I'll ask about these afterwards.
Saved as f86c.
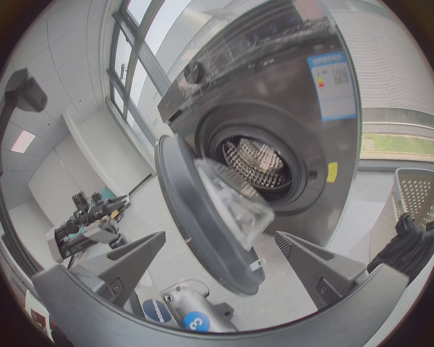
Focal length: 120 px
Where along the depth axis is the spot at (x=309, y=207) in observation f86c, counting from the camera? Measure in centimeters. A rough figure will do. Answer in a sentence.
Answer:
Along the camera's viewing axis, the spot at (x=309, y=207) in observation f86c is 30 cm out.
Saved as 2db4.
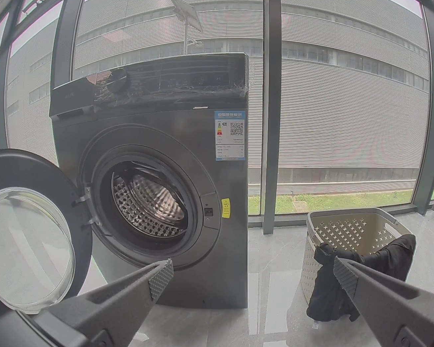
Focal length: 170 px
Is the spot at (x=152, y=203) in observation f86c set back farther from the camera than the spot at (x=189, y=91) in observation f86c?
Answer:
Yes.
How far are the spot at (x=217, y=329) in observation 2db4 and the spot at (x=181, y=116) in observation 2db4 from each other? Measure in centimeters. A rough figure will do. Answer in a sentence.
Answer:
The 3D distance between the spot at (x=217, y=329) in observation 2db4 and the spot at (x=181, y=116) in observation 2db4 comes to 70 cm.
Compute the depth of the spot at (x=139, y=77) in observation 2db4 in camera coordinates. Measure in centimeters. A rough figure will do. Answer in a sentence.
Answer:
Relative to the camera, the spot at (x=139, y=77) in observation 2db4 sits at a depth of 35 cm.
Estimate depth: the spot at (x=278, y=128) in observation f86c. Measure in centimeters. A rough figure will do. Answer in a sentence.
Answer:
The distance from the camera to the spot at (x=278, y=128) in observation f86c is 23 cm.
